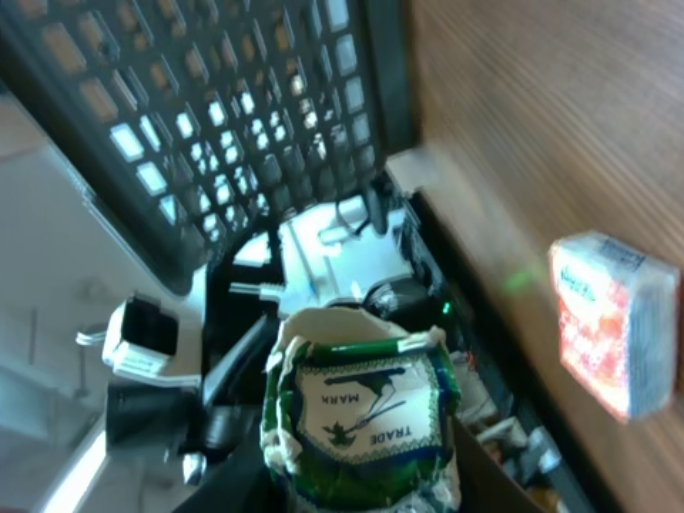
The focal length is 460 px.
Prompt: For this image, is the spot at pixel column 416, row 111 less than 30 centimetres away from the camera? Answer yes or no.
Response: no

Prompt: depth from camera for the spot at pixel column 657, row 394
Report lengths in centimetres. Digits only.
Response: 19.5

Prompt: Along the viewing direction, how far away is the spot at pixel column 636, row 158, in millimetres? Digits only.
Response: 178

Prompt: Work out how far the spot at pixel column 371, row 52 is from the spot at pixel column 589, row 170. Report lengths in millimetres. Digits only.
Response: 227

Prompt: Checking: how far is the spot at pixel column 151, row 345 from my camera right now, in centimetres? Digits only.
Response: 32.2

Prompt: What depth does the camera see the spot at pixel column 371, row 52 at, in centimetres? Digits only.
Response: 37.4

